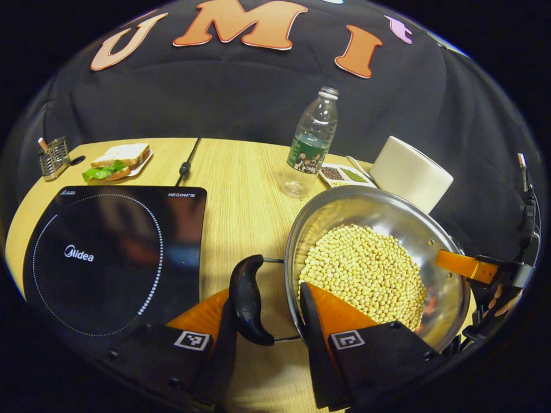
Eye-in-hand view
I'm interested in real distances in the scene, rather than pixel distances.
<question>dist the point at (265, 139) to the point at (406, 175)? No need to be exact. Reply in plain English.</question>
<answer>Straight-line distance, the point at (265, 139) to the point at (406, 175): 42 cm.</answer>
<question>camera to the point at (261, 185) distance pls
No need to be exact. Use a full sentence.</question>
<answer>The picture puts the point at (261, 185) at a depth of 33 cm.</answer>
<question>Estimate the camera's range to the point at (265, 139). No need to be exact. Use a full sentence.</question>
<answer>The point at (265, 139) sits 54 cm from the camera.</answer>
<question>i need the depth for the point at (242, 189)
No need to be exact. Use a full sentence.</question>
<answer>The point at (242, 189) is at a depth of 31 cm.</answer>
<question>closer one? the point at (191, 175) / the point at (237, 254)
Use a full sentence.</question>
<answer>In this photo, of the point at (191, 175) and the point at (237, 254), the one closer to the camera is the point at (237, 254).</answer>
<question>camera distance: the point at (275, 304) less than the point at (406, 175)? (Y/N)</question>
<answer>Y</answer>
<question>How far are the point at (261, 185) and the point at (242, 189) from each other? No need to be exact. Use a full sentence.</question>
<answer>The direct distance between the point at (261, 185) and the point at (242, 189) works out to 4 cm.</answer>
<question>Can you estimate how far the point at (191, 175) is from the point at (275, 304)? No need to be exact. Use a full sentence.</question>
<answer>The Euclidean distance from the point at (275, 304) to the point at (191, 175) measures 28 cm.</answer>
